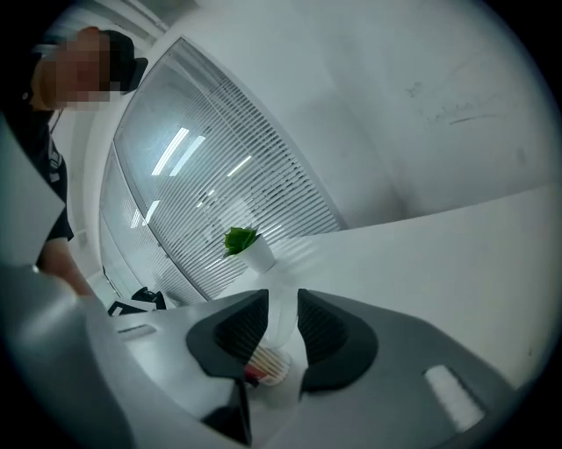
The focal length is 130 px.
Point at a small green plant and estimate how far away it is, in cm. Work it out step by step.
Location: (239, 238)
Endpoints: (225, 242), (253, 242)
Size in the image = 253 − 225 = 28 px
True size ≈ 8.4 cm
Distance from the camera = focal length × true size / size in the image = 130 × 8.4 / 28 = 39.0 cm
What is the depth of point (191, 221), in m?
0.731
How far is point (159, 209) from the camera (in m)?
0.746
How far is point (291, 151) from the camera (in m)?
0.547
